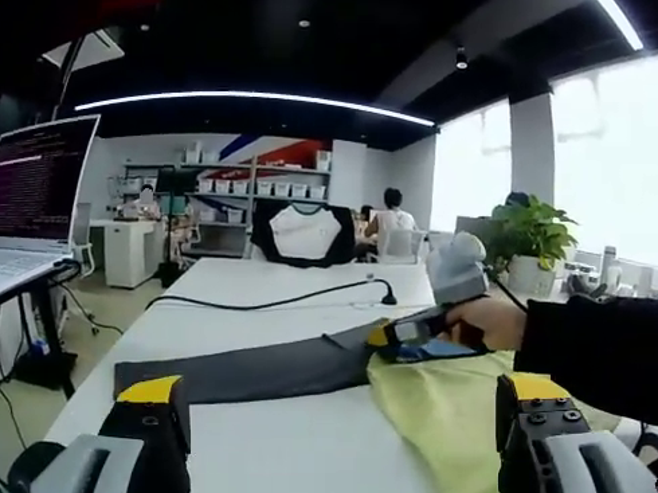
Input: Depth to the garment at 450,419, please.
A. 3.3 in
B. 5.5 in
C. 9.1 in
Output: C
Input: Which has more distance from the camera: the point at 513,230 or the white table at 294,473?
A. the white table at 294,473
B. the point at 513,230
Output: B
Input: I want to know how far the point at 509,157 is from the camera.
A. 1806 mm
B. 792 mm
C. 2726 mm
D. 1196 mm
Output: C
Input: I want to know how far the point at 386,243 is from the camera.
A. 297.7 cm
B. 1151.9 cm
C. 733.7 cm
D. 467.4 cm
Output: A
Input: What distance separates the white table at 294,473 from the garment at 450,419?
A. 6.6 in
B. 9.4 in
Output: A
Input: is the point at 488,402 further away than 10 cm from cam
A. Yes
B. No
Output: A
